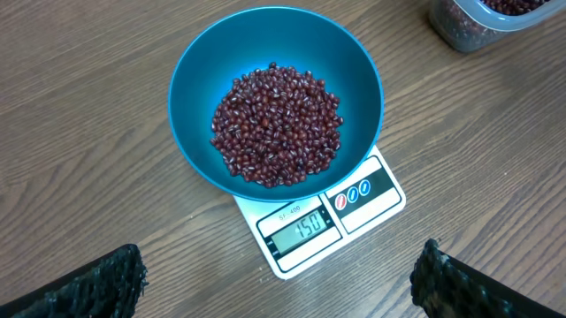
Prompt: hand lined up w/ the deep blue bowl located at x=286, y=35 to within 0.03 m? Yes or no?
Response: No

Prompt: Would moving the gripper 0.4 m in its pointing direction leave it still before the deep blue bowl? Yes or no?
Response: No

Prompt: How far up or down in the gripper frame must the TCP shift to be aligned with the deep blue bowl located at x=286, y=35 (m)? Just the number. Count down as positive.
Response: -0.059

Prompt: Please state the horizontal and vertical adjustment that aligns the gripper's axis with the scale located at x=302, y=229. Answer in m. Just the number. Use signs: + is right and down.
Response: [0.018, 0.111]

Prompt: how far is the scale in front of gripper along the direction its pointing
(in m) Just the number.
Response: 0.151

